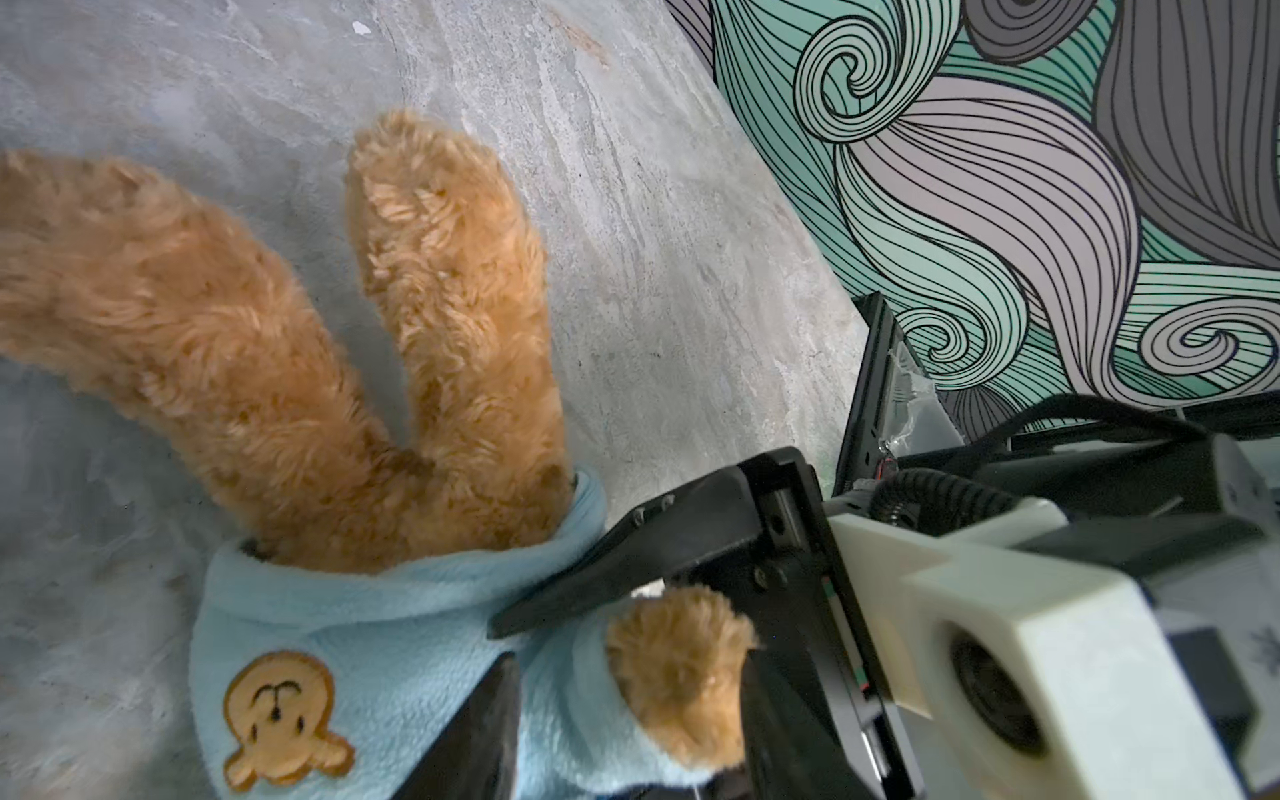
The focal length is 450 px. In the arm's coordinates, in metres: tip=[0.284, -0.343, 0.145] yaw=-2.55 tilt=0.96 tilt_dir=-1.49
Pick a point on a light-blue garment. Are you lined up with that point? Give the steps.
Light-blue garment: at (393, 629)
Where the gripper would land if lowered straight down: (450, 623)
Offset right in the picture ≈ -0.036 m
Offset up in the picture ≈ 0.006 m
Picture right, in the arm's axes = (cos(yaw), sin(yaw)) = (cos(-2.55), sin(-2.55)) = (-0.830, -0.558)
Picture up, in the arm's axes = (-sin(yaw), cos(yaw)) = (0.558, -0.830)
Move = offset right * picture right + offset up * picture up = -0.036 * (-0.830, -0.558) + 0.006 * (0.558, -0.830) = (0.033, 0.015) m
New position = tip + move = (0.284, -0.343) + (0.033, 0.015) = (0.317, -0.328) m
Distance to move = sqrt(0.033^2 + 0.015^2) = 0.036 m
Lined up (within 0.02 m)? 0.036 >= 0.02, so no
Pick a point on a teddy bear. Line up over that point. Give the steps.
Teddy bear: at (344, 651)
Where the gripper would land if lowered straight down: (450, 623)
Offset right in the picture ≈ -0.046 m
Offset up in the picture ≈ 0.001 m
Picture right, in the arm's axes = (cos(yaw), sin(yaw)) = (cos(-2.55), sin(-2.55)) = (-0.830, -0.558)
Picture up, in the arm's axes = (-sin(yaw), cos(yaw)) = (0.558, -0.830)
Move = offset right * picture right + offset up * picture up = -0.046 * (-0.830, -0.558) + 0.001 * (0.558, -0.830) = (0.039, 0.025) m
New position = tip + move = (0.284, -0.343) + (0.039, 0.025) = (0.323, -0.318) m
Distance to move = sqrt(0.039^2 + 0.025^2) = 0.046 m
Lined up already (within 0.02 m)? 0.046 >= 0.02, so no
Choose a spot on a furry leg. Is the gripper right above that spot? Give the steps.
Furry leg: at (447, 245)
Where the gripper would land if lowered straight down: (450, 623)
Offset right in the picture ≈ -0.039 m
Offset up in the picture ≈ 0.105 m
Picture right, in the arm's axes = (cos(yaw), sin(yaw)) = (cos(-2.55), sin(-2.55)) = (-0.830, -0.558)
Picture up, in the arm's axes = (-sin(yaw), cos(yaw)) = (0.558, -0.830)
Move = offset right * picture right + offset up * picture up = -0.039 * (-0.830, -0.558) + 0.105 * (0.558, -0.830) = (0.091, -0.065) m
New position = tip + move = (0.284, -0.343) + (0.091, -0.065) = (0.375, -0.408) m
Distance to move = sqrt(0.091^2 + (-0.065)^2) = 0.112 m
Lined up (within 0.02 m)? 0.112 >= 0.02, so no
